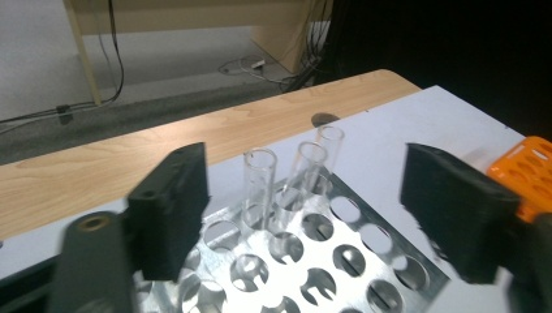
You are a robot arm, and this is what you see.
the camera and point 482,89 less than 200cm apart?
Yep
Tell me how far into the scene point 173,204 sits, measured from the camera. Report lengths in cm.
7cm
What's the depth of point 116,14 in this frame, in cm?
115cm
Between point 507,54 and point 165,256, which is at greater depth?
Point 507,54
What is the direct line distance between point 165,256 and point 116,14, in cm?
139cm
